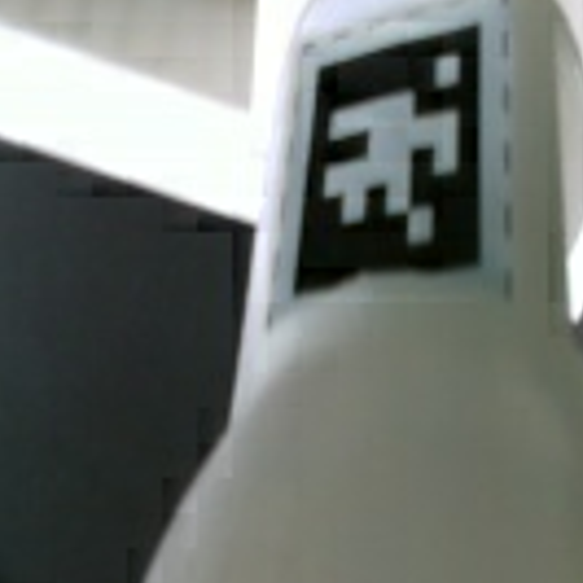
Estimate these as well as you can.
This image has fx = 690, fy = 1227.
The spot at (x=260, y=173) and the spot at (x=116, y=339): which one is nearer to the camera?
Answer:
spot at (x=260, y=173)
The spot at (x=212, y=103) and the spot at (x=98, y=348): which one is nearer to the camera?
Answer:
spot at (x=212, y=103)
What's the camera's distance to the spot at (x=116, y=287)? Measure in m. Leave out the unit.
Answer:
0.243
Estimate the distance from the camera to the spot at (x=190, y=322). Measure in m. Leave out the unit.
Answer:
0.247
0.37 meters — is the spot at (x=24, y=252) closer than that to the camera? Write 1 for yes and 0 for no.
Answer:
1
